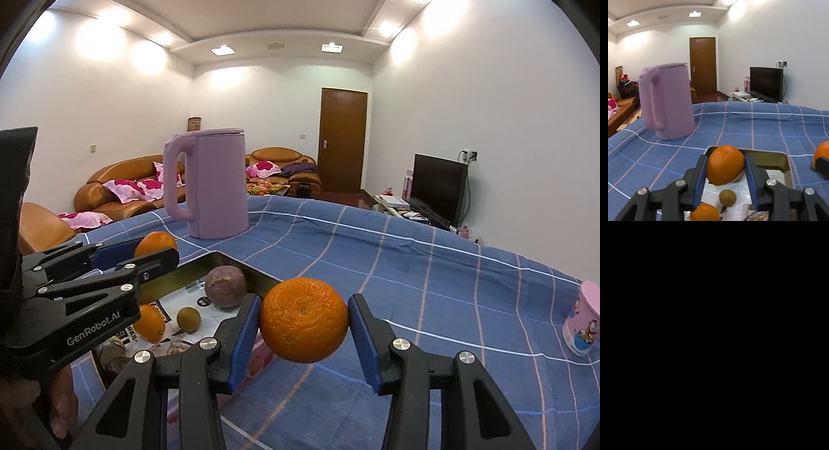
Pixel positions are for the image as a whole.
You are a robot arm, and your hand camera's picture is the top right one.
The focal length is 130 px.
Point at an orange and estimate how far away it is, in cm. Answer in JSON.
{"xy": [725, 168], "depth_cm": 10.5}
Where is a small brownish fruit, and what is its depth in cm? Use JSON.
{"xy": [727, 197], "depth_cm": 16.2}
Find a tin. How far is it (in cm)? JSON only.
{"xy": [785, 167], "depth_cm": 20.3}
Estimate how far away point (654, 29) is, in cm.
280.2
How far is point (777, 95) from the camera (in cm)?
157.0
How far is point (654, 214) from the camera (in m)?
0.058
